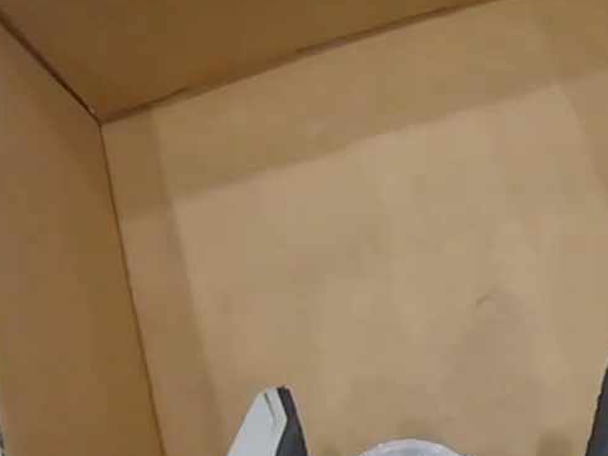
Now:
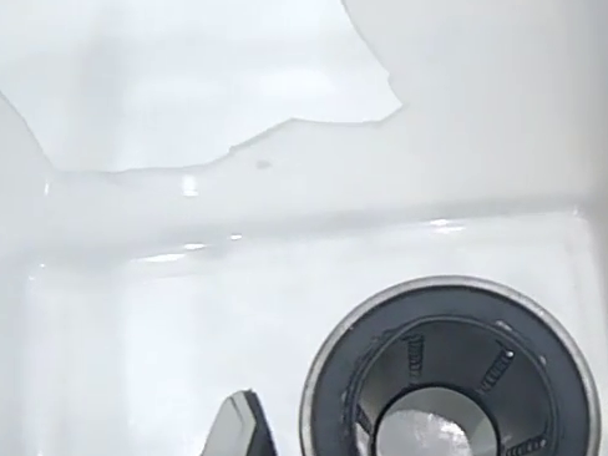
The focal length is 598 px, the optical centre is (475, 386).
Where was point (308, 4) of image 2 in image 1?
out of view
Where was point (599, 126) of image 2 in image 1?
out of view
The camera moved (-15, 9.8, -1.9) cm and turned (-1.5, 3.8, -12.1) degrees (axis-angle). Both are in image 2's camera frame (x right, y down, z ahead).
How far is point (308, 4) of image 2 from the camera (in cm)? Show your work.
In image 1: out of view, so can't triangulate
Depth ≈ 18.9 cm
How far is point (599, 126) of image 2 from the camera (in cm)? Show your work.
In image 1: out of view, so can't triangulate
Depth ≈ 14.7 cm
